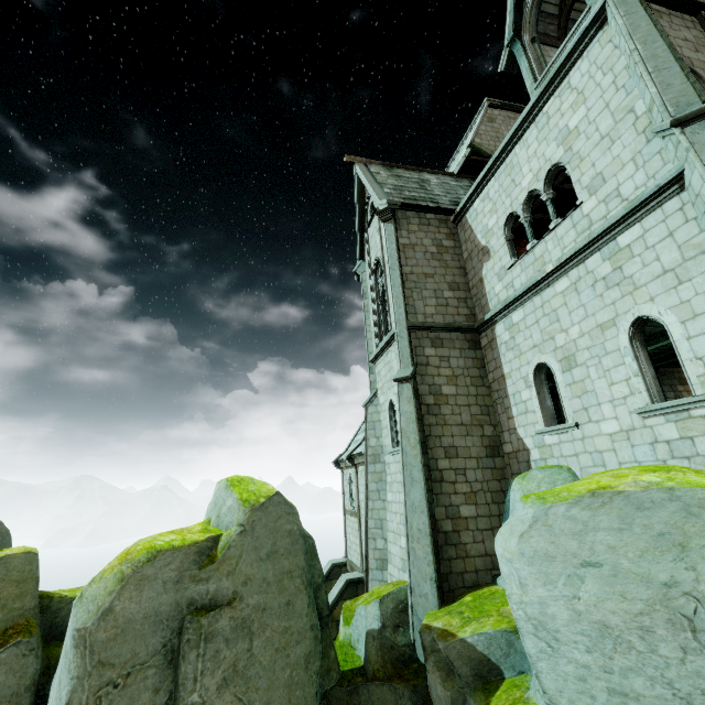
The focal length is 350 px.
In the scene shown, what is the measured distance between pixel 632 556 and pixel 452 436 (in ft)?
21.4

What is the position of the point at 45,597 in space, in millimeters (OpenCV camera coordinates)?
(-6891, 5505, 7918)

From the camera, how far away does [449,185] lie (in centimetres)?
1833

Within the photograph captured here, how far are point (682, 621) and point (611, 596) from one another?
76 centimetres

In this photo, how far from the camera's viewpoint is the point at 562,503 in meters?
6.29

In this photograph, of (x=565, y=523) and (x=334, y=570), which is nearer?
(x=565, y=523)

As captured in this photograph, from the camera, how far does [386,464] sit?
1459cm

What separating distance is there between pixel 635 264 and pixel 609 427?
12.4ft

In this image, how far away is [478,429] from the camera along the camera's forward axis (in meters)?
12.2

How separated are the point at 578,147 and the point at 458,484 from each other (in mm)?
10185

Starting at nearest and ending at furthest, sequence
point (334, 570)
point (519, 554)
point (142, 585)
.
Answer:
point (142, 585) < point (519, 554) < point (334, 570)

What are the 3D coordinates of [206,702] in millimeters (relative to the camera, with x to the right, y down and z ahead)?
(-2256, 5407, 5449)

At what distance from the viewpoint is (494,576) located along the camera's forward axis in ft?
32.3

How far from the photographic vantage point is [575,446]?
9266 millimetres

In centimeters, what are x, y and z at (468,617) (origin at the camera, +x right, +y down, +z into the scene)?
(262, 596, 793)

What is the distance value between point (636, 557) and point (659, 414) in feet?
11.0

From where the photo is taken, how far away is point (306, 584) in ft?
24.2

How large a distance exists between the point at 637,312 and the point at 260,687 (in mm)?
10404

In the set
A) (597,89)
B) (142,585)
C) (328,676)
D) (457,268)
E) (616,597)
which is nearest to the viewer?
(616,597)

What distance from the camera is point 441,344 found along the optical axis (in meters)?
13.0

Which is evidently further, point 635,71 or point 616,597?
point 635,71

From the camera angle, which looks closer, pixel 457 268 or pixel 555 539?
pixel 555 539

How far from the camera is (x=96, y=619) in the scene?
5246mm
